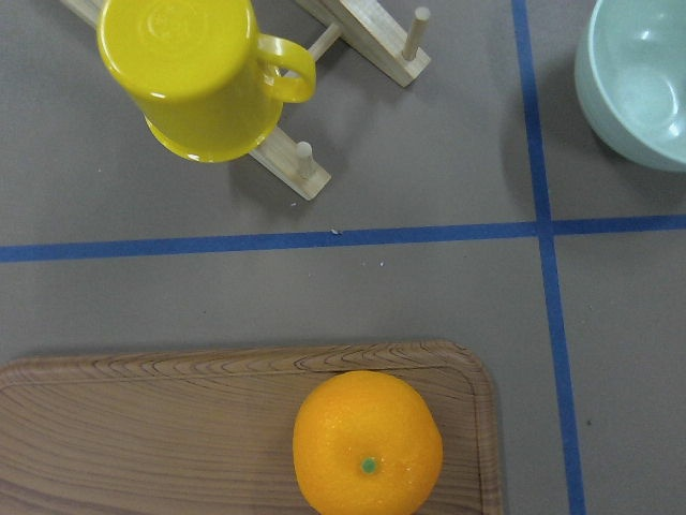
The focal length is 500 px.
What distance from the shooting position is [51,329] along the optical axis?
29.7 centimetres

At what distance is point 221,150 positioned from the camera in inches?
9.54

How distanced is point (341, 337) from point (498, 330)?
0.324ft

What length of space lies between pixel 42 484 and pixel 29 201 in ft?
0.55

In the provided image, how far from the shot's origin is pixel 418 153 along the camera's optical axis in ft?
1.06

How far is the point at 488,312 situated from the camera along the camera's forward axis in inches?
12.30

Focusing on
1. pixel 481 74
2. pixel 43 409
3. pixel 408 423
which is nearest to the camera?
pixel 408 423

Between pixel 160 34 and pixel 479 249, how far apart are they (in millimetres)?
216

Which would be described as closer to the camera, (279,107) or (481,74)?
(279,107)

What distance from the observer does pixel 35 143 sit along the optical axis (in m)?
0.31

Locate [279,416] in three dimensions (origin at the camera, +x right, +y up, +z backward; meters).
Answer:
(-0.036, -0.090, -0.284)

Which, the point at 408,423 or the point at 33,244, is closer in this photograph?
the point at 408,423

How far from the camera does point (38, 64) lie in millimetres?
318

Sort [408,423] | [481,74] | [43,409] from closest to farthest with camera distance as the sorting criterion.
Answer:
[408,423]
[43,409]
[481,74]

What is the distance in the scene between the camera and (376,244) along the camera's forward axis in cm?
31.5

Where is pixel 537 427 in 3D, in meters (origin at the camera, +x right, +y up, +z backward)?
(0.119, -0.103, -0.305)

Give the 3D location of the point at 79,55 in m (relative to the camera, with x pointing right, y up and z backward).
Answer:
(-0.170, 0.132, -0.320)

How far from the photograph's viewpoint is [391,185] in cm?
32.0

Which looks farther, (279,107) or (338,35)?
(338,35)

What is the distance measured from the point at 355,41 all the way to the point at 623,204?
0.676 feet

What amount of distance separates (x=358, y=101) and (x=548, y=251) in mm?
157

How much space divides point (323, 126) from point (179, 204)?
4.10 inches

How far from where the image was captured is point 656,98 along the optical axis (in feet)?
1.09
